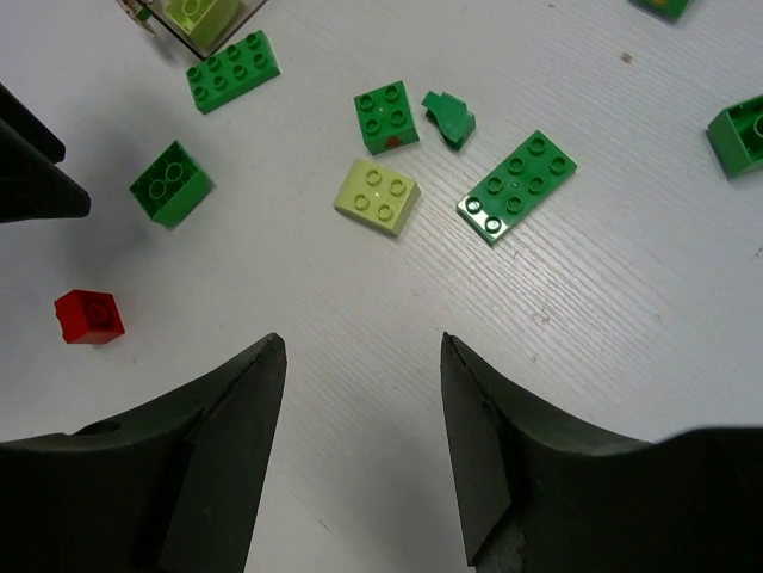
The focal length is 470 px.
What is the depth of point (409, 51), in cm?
29.9
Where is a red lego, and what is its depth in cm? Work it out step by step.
Location: (88, 315)
Opposite edges: (80, 290), (97, 344)
Span in the image = sqrt((97 - 80)**2 + (344 - 290)**2) = 57 px
True span ~ 3.8 cm
Distance = focal length * true span / span in the image = 470 * 3.8 / 57 = 31.3 cm
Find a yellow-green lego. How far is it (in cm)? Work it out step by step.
Location: (377, 196)
Opposite edges: (344, 181), (411, 211)
Span in the image = sqrt((411 - 344)**2 + (211 - 181)**2) = 73 px
True span ~ 4.4 cm
Distance = focal length * true span / span in the image = 470 * 4.4 / 73 = 28.3 cm
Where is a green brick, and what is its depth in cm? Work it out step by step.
Location: (531, 173)
Opposite edges: (472, 226), (558, 148)
Span in the image = sqrt((558 - 472)**2 + (226 - 148)**2) = 116 px
True span ~ 6.4 cm
Distance = focal length * true span / span in the image = 470 * 6.4 / 116 = 25.9 cm
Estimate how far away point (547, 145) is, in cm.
26.2
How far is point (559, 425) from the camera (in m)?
0.08
